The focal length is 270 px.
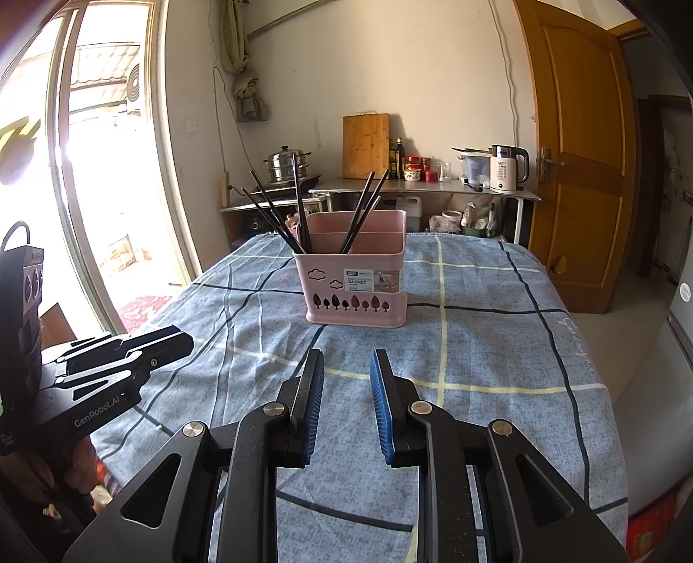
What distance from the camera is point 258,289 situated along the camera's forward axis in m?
0.50

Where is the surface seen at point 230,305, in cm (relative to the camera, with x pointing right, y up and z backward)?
(-20.9, -2.7, -45.5)

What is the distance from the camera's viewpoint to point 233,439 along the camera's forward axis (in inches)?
2.63

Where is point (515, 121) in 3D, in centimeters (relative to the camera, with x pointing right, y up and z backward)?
(106.6, 105.5, -115.4)

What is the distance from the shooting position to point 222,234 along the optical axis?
1609 millimetres

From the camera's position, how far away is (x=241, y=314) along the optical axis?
16.86 inches

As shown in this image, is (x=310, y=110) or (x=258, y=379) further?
(x=310, y=110)

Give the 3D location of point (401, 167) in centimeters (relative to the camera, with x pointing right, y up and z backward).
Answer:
(35.6, 77.1, -151.4)

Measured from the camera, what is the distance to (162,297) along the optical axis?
198.1 cm

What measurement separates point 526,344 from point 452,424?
0.989 ft

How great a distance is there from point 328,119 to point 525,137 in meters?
1.31

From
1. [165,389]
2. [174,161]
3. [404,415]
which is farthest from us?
[174,161]

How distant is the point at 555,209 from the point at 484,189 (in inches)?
18.00

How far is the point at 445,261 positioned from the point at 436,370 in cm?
30.1

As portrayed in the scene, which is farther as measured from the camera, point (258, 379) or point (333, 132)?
point (333, 132)

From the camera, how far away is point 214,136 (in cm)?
133.4

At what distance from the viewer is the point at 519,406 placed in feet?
0.71

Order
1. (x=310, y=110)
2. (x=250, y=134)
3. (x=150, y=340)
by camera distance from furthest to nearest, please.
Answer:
(x=250, y=134) > (x=310, y=110) > (x=150, y=340)

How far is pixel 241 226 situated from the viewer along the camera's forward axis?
1701 millimetres

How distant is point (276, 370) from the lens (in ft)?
1.03

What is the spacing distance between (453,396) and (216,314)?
39.4 centimetres

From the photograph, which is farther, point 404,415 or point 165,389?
point 165,389

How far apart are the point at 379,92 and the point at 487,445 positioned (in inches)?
72.43
